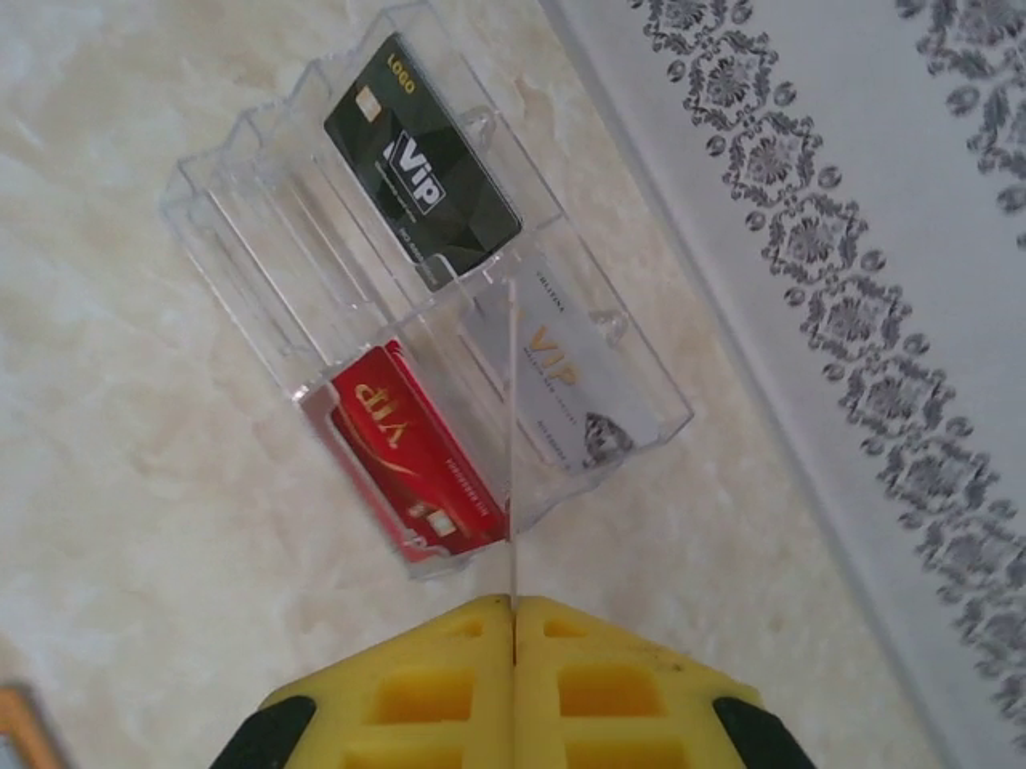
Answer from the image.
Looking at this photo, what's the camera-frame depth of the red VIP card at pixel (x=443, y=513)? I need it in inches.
10.2 inches

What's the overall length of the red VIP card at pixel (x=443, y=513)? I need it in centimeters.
9.0 centimeters

